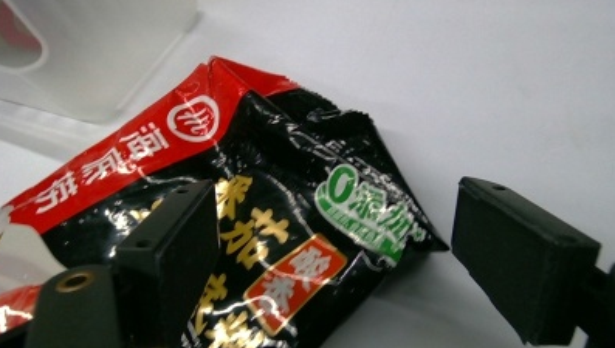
Q1. Who's closer to the camera, the spot at (x=377, y=139) or the spot at (x=158, y=136)? Reply in plain English.
A1. In the comparison between the spot at (x=377, y=139) and the spot at (x=158, y=136), the closer to the camera is the spot at (x=377, y=139).

Q2. Which would the camera see as farther away: the packet at (x=234, y=198) or the spot at (x=261, y=288)? Reply in plain English.
A2. Of the packet at (x=234, y=198) and the spot at (x=261, y=288), the one with the larger depth is the packet at (x=234, y=198).

Q3. How far is the spot at (x=305, y=204) from where the picture was taken? Reply in plain English.
A3. Along the camera's viewing axis, the spot at (x=305, y=204) is 11.8 centimetres out.

Q4. Is the spot at (x=45, y=23) farther from the camera than the spot at (x=327, y=149), or is it the other way around? Reply in plain English.
A4. Comparing how far the spot at (x=45, y=23) and the spot at (x=327, y=149) are from the camera, the farther is the spot at (x=45, y=23).

Q5. Depth estimate for the spot at (x=265, y=50), please. Reply in plain English.
A5. Relative to the camera, the spot at (x=265, y=50) sits at a depth of 22.2 centimetres.

Q6. Q: distance between the packet at (x=234, y=198) and the spot at (x=158, y=136)? Reply in plain English.
A6. As the crow flies, the packet at (x=234, y=198) to the spot at (x=158, y=136) is 5.2 centimetres.

